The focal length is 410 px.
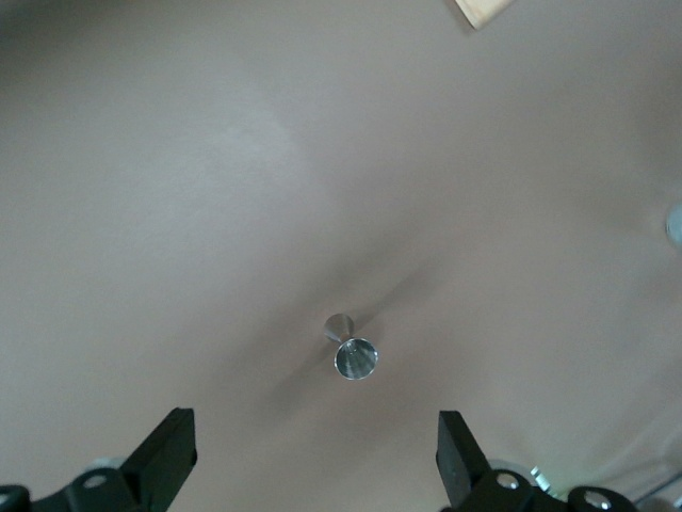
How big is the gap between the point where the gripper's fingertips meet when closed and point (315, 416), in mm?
438

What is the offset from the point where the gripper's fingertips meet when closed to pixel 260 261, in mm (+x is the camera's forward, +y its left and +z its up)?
(364, 97, 60)

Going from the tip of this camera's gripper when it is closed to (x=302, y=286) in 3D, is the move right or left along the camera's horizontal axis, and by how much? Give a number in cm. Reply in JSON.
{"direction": "left", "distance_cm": 4.6}

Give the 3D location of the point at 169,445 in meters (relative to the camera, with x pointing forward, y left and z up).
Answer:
(0.128, 0.054, -0.058)

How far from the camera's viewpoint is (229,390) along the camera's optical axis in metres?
0.54

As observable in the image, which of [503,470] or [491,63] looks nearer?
[503,470]

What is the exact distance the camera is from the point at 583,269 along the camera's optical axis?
2.056ft

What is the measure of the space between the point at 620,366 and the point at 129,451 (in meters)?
0.74

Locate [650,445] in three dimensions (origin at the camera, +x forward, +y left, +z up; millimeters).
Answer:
(701, -523, -316)

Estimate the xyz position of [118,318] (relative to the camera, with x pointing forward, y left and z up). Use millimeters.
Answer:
(503, 277, -71)

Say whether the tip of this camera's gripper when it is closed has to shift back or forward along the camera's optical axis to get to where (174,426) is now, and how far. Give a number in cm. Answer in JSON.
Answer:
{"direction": "back", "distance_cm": 3.1}

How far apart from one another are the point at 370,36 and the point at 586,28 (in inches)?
12.40

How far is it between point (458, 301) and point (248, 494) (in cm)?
39.9

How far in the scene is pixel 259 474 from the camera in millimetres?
567

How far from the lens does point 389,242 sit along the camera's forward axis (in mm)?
559

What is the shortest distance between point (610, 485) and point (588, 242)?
424 mm

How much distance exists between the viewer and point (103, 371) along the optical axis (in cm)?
50.8

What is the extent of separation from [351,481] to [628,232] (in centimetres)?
56.5

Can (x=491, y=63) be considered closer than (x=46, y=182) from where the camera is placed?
No

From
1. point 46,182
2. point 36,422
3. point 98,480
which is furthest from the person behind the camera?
point 36,422

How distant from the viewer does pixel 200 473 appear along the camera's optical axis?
0.55 m

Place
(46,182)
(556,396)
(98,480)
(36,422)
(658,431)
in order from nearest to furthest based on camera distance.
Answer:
1. (98,480)
2. (46,182)
3. (36,422)
4. (556,396)
5. (658,431)

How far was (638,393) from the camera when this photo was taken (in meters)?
0.68

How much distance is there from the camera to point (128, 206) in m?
0.49

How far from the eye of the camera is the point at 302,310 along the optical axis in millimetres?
548

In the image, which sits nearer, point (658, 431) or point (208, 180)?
point (208, 180)

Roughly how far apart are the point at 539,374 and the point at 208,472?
506 mm
